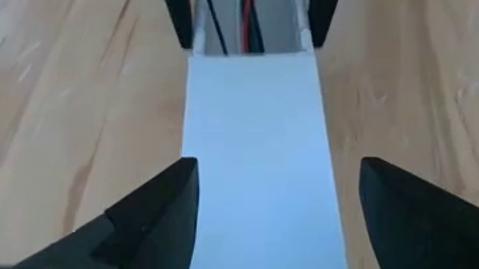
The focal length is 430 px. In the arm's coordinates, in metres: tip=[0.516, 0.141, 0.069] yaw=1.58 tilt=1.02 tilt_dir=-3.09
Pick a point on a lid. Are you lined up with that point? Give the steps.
Lid: at (257, 177)
Going straight down, the gripper lands at: (284, 223)
Error right in the image ≈ -0.008 m
Error up in the image ≈ 0.016 m
Image right, in the arm's axes = (cos(yaw), sin(yaw)) = (cos(1.58), sin(1.58)) = (-0.009, 1.000)
Image up, in the arm's axes = (-sin(yaw), cos(yaw)) = (-1.000, -0.009)
Move = error right · image right + error up · image up = -0.008 · (-0.009, 1.000) + 0.016 · (-1.000, -0.009) = (-0.016, -0.008) m
Goal = tip + move = (0.516, 0.141) + (-0.016, -0.008) = (0.500, 0.133) m
Length of the move = √((-0.016)² + (-0.008)²) = 0.018 m
Lined up (within 0.02 m)? 0.018 < 0.02, so yes
